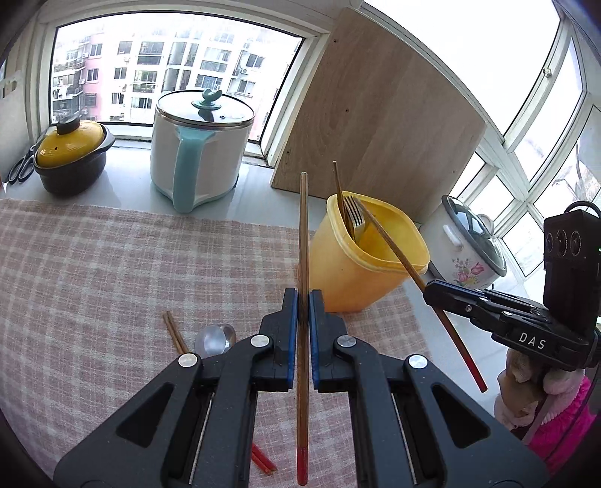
Which one is more distant from the lens: the spot at pixel (452, 320) or the spot at pixel (273, 395)?
spot at pixel (452, 320)
Which one is more distant from the lens: the spot at pixel (280, 186) or the spot at pixel (285, 231)?
spot at pixel (280, 186)
Which one is more distant from the lens: the spot at pixel (415, 151) or the spot at pixel (235, 207)?
spot at pixel (415, 151)
Which one is more distant from the lens: the spot at pixel (355, 247) or the wooden board at pixel (379, 124)?
wooden board at pixel (379, 124)
So how far is the spot at pixel (452, 320) from the wooden board at pixel (379, 124) in inches? No need to be exact. Leave out the unit.
19
The spot at pixel (235, 207) to the spot at pixel (415, 151), how far in inches? No need to be exact. Leave out the unit.
17
